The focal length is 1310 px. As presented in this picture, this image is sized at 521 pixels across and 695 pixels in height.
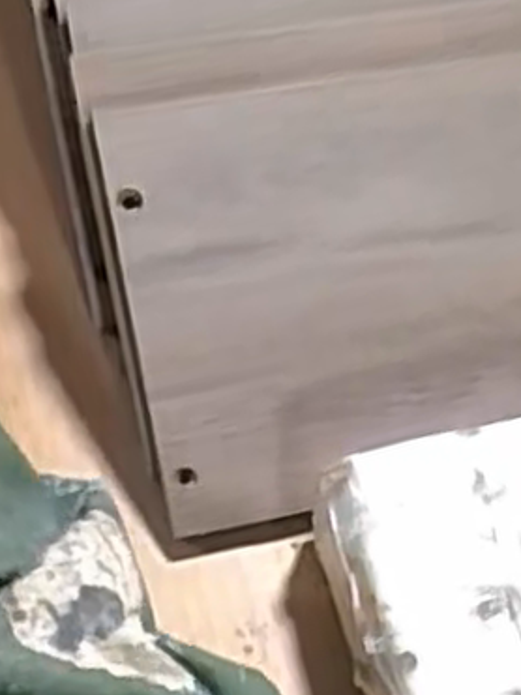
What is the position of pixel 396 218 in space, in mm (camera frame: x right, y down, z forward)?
(48, -45, 470)

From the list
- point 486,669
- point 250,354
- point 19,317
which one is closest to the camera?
point 486,669

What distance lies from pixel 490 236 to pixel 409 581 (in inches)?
5.54

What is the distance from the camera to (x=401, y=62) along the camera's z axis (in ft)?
1.567

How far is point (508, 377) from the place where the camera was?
47.7 centimetres

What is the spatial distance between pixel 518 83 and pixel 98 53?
14.8 centimetres

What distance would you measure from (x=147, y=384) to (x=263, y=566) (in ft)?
0.249

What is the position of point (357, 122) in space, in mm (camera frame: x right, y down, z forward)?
(34, -77, 470)

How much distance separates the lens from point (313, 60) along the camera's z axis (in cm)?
47.3

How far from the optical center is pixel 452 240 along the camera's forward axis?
0.474 meters

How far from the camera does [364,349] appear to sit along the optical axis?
1.542ft

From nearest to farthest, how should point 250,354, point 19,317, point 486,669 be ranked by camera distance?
point 486,669 → point 250,354 → point 19,317

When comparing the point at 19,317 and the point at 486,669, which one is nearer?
the point at 486,669

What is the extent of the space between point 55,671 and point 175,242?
0.192 meters

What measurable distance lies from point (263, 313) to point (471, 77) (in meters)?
0.113

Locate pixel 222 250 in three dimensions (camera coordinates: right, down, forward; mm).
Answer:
(-13, -33, 458)

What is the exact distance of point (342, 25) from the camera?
1.574 ft

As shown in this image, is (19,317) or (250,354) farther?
(19,317)

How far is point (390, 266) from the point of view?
18.55 inches

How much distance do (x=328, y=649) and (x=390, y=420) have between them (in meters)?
0.085

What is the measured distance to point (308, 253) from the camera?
0.465 metres

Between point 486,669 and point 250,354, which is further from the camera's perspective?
point 250,354

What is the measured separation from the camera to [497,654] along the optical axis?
15.14 inches
